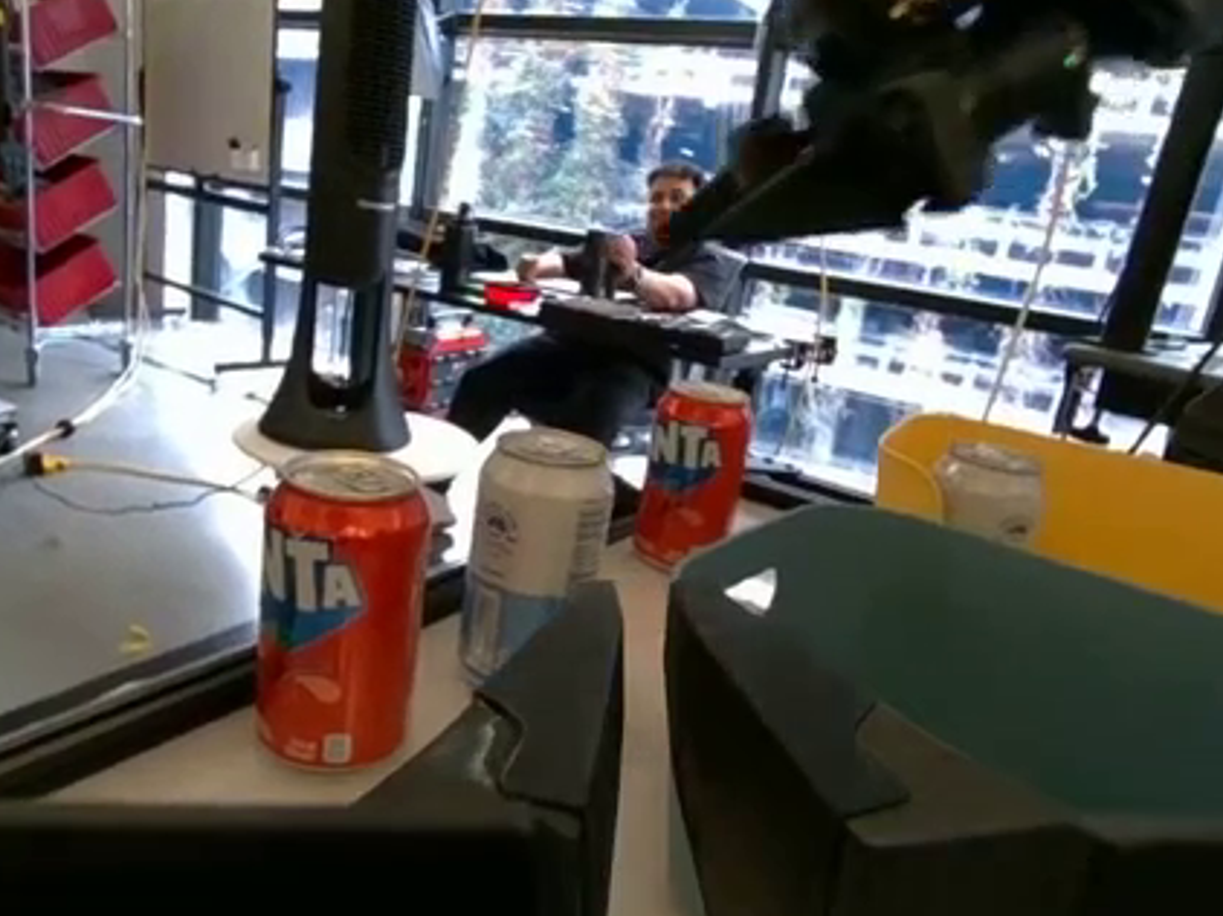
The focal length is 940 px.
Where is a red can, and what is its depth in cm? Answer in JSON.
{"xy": [346, 508], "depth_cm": 35.8}
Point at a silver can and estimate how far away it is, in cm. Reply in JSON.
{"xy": [546, 485], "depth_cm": 43.1}
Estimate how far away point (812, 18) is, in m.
0.43
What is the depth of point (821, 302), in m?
3.28
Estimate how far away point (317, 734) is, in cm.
38.2
